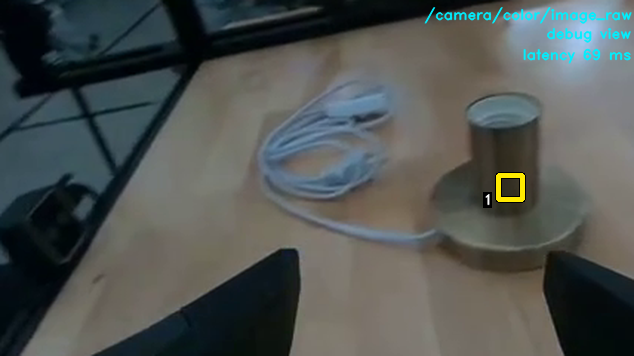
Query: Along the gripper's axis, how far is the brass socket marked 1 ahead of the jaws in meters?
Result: I'd say 0.164 m.
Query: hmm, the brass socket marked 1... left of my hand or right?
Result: Easy: right.
